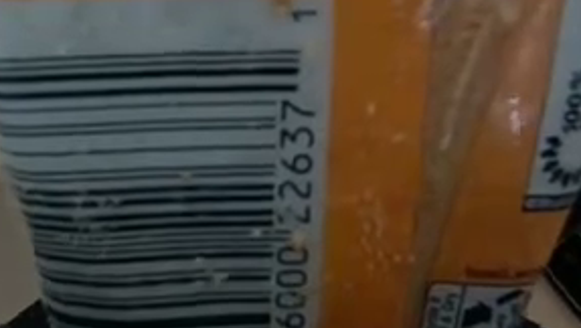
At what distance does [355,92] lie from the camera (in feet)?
0.168

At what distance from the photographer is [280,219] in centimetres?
5.7

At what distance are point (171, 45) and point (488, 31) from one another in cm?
2.3

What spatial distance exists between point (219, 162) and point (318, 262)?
14 millimetres

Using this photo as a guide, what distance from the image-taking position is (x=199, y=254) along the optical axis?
0.058 metres

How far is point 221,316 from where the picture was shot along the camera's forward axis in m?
0.062

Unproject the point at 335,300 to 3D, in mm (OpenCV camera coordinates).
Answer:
(4, 13, 62)

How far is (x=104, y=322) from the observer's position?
0.060 m

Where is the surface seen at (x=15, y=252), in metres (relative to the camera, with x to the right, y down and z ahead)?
(-0.181, 0.058, 0.410)

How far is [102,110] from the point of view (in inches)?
1.93

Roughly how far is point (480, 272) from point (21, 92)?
42mm

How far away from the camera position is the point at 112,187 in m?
0.053

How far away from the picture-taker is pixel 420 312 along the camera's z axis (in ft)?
0.207

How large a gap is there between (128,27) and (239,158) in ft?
0.045

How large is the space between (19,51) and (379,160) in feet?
0.096

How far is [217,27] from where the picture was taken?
0.047 meters

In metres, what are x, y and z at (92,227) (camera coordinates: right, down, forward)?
(-0.017, 0.005, 0.054)
